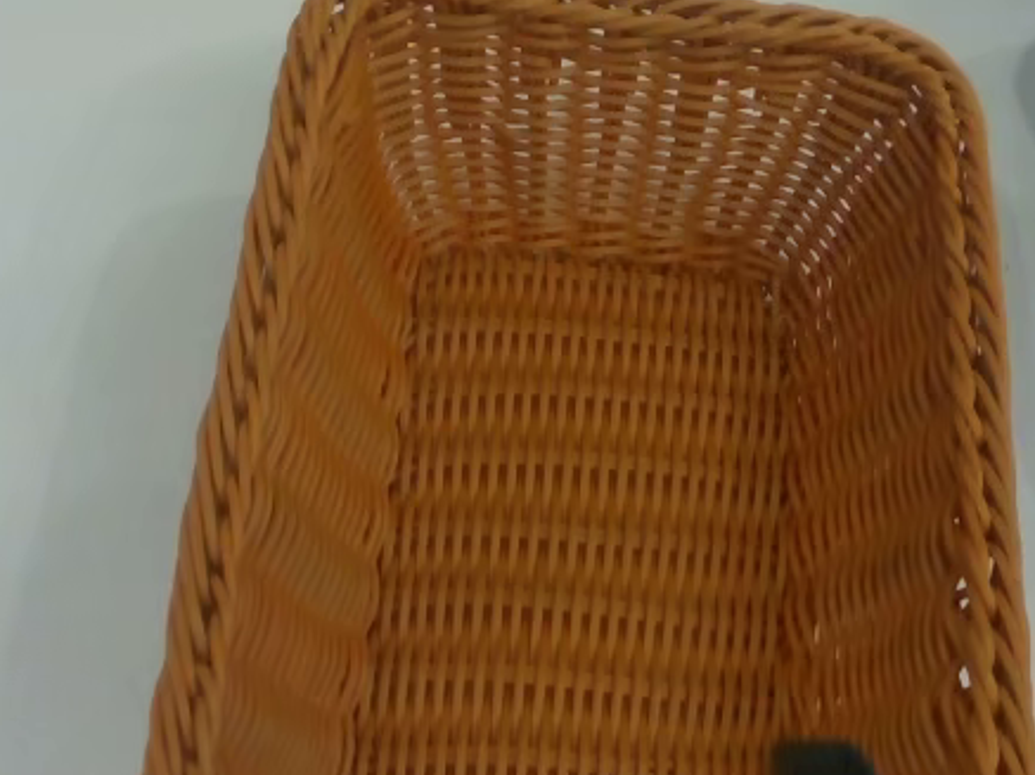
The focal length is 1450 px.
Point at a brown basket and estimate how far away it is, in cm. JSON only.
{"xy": [595, 534], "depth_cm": 43.3}
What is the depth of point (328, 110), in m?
0.40
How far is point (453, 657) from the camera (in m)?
0.41
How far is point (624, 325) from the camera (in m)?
0.47
